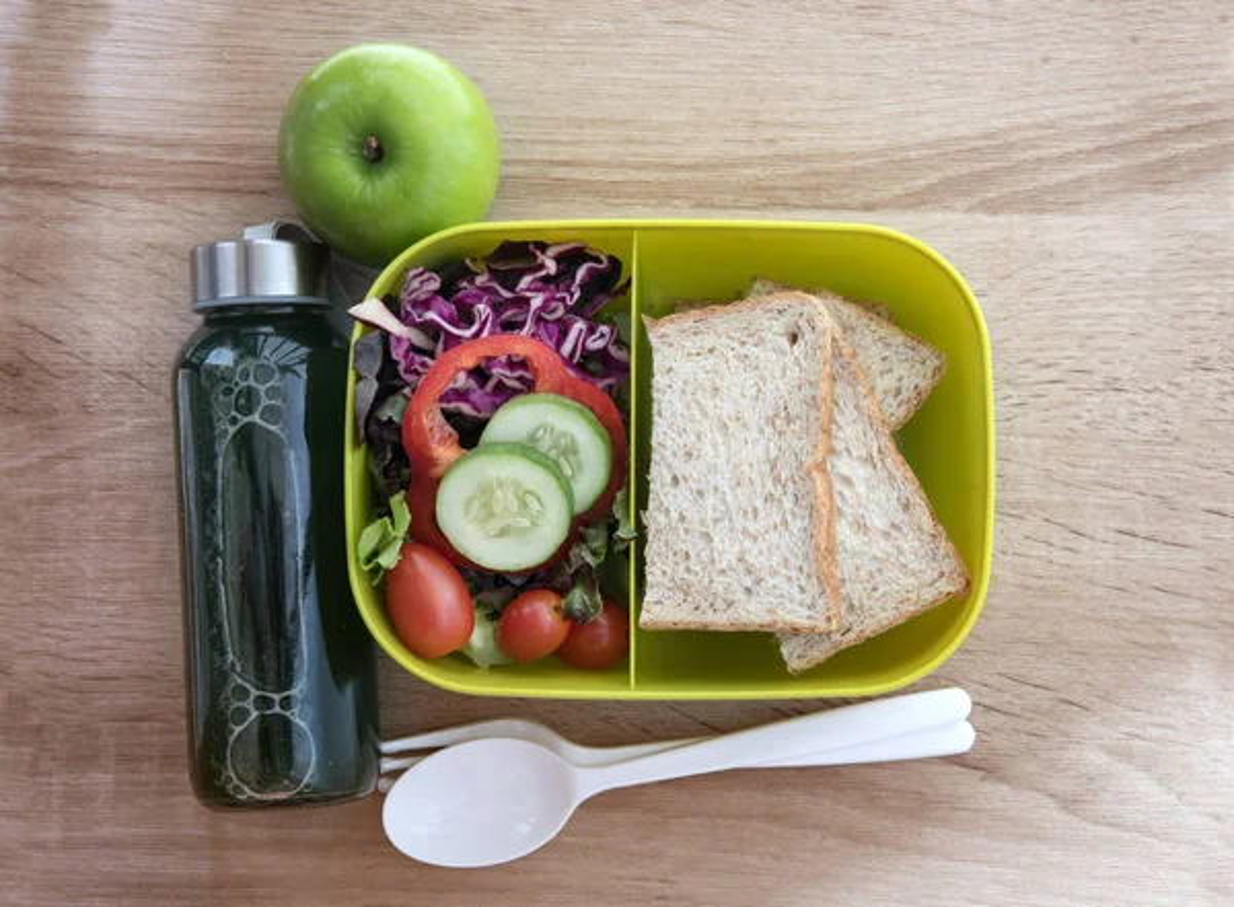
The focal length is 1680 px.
From the viewpoint of this photo, the whole wheat bread slice seen at (743, 469) is 524 mm away.
Measured from the camera, the white plastic fork seen at (613, 755) is 553 mm away.
The z-distance from the camera to the water bottle seen at (270, 535) is 513 mm.
Between the water bottle seen at (270, 535) and the green lunch box seen at (729, 276), the distance is 169 mm.
The green lunch box seen at (729, 276) has a depth from the camera of 550 mm.
The surface at (731, 498) lies at roughly 524 mm from the camera.
